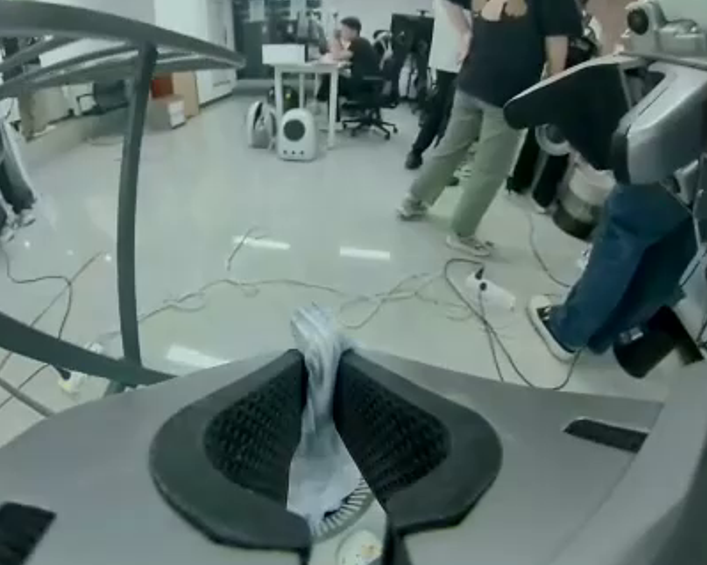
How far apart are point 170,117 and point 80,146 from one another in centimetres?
131.9

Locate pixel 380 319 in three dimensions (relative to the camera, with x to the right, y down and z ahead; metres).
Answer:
(0.100, 0.141, 1.038)

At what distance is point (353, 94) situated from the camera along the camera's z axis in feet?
7.53

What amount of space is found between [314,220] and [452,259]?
29.62 inches

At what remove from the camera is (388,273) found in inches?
47.59

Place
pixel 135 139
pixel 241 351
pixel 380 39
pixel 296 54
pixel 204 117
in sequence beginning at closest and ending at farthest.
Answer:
pixel 135 139 < pixel 241 351 < pixel 296 54 < pixel 380 39 < pixel 204 117

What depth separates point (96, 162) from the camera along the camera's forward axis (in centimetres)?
173.5

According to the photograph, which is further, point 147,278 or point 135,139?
point 147,278

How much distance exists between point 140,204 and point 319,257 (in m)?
1.26

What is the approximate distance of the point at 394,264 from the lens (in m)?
1.25

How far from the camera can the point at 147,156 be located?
1.88 meters

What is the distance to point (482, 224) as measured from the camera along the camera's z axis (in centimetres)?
159.0

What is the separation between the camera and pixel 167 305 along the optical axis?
920 millimetres

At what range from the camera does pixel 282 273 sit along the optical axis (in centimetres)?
113.0

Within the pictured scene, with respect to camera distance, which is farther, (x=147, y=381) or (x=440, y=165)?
(x=440, y=165)

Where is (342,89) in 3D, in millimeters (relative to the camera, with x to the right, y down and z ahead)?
(-55, -1946, 2269)

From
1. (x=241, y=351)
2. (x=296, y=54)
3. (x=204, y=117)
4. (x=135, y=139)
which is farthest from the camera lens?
(x=204, y=117)

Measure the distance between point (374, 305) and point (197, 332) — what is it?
0.67 meters

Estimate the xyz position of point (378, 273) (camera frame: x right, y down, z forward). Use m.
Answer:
(0.110, -0.038, 1.206)

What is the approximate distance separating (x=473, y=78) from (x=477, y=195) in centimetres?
54.0

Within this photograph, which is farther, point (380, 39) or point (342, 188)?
point (380, 39)

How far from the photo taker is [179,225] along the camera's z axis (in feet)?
4.13

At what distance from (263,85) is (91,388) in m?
5.90
